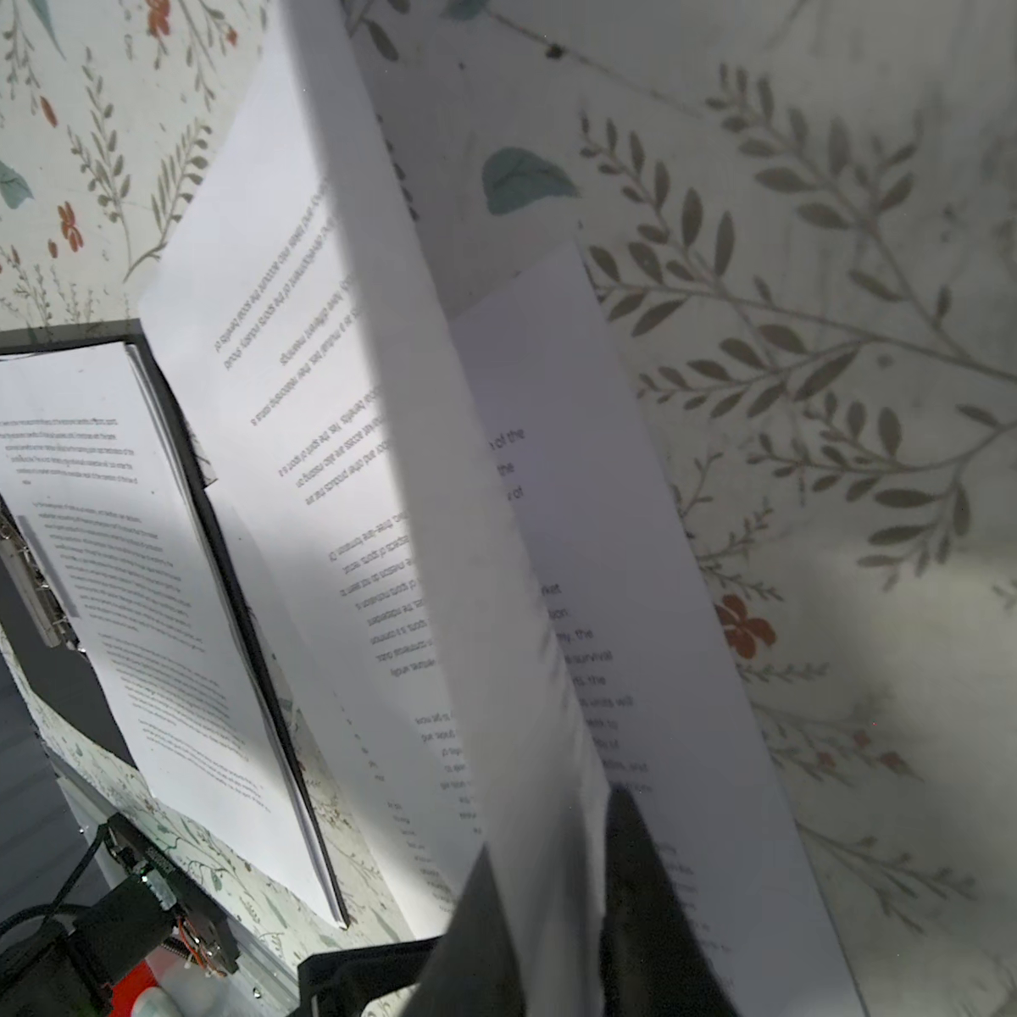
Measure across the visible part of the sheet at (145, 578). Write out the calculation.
True size ≈ 31.2 cm
Edge pixels: (29, 357), (323, 918)
Apparent size = sqrt((323 - 29)^2 + (918 - 357)^2) = 633 px
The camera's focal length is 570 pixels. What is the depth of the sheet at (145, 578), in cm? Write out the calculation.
Depth = focal length * true size / apparent size = 570 * 31.2 / 633 = 28.1 cm
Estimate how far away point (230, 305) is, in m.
0.181
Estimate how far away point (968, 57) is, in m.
0.076
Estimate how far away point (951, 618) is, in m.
0.101
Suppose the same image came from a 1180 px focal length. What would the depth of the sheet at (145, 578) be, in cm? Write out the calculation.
Depth = focal length * true size / apparent size = 1180 * 31.2 / 633 = 58.2 cm
